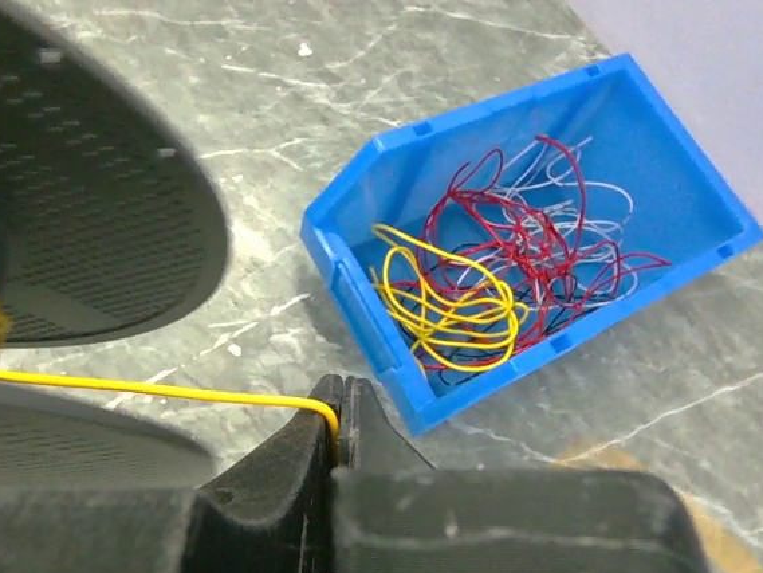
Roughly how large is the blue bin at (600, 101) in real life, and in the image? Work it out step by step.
True size ≈ 25.0 cm
Edges: (344, 317), (681, 125)
Size in the image = √((681 − 344)² + (317 − 125)²) = 388 px
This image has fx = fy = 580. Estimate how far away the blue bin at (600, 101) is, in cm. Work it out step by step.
Depth = focal length × true size ÷ size in the image = 580 × 25.0 ÷ 388 = 37.4 cm
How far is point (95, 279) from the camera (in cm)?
17.7
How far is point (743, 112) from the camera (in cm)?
48.6
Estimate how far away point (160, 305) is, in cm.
19.7
